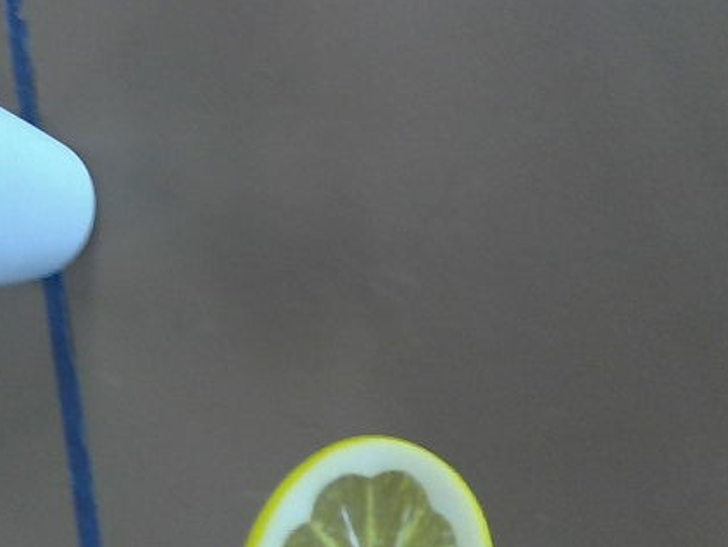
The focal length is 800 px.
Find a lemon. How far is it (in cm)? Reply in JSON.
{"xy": [375, 513], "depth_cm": 14.1}
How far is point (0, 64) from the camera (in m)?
0.354
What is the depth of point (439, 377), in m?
0.278
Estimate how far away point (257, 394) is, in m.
0.296
